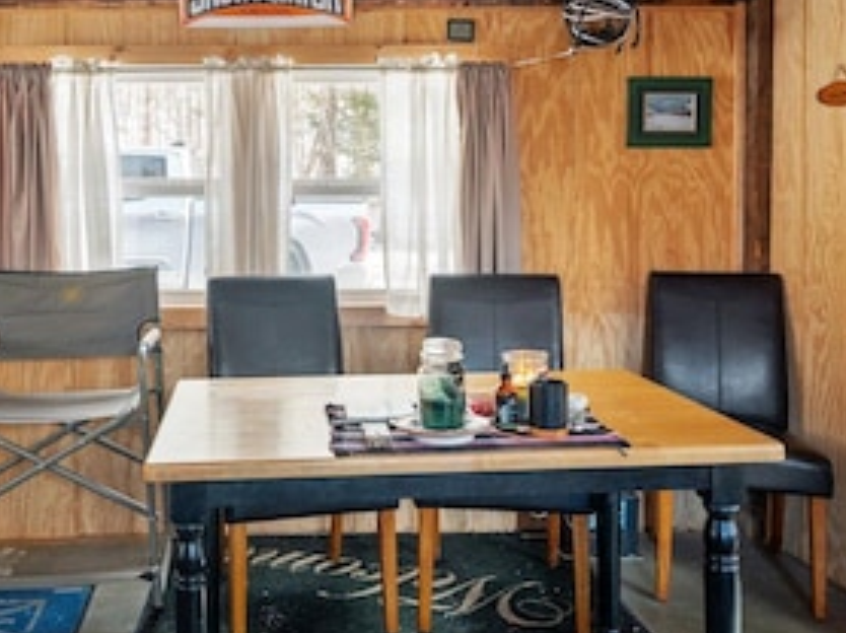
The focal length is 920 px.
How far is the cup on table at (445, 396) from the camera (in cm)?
204.9
